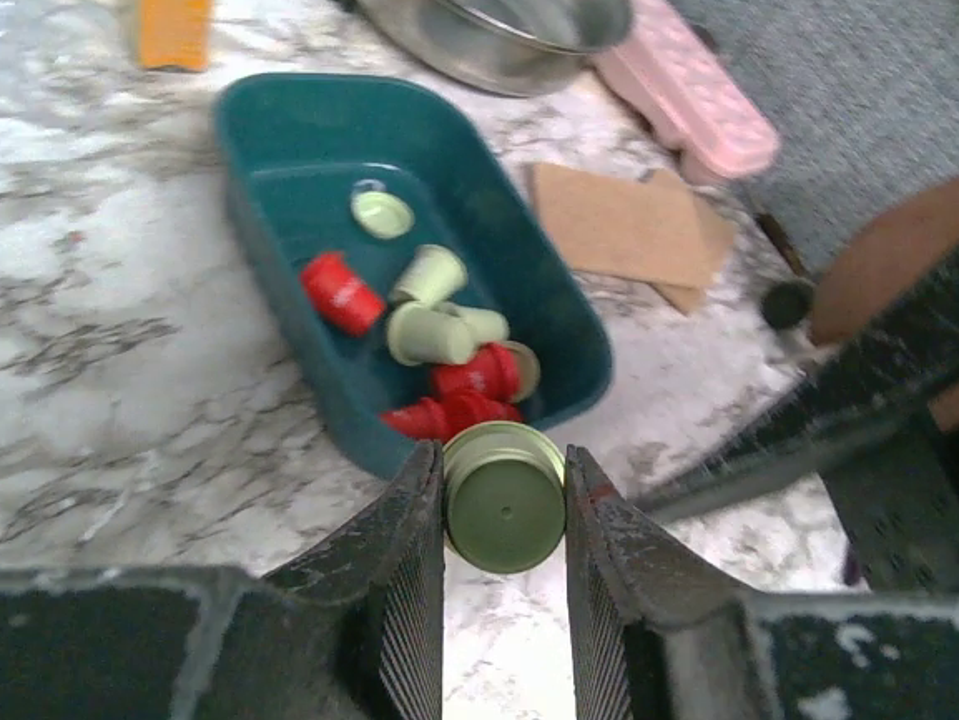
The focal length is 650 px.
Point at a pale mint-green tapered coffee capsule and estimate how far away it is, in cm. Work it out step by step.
Position in the image: (506, 507)
Opposite edges: (501, 421), (506, 574)
Size in pixels = sqrt((506 - 501)^2 + (574 - 421)^2) = 153 px
Physical size ≈ 3.3 cm
Distance = focal length * physical size / size in pixels = 650 * 3.3 / 153 = 14.0 cm
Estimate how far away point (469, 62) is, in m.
0.508
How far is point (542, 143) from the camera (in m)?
0.560
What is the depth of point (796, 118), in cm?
68.7
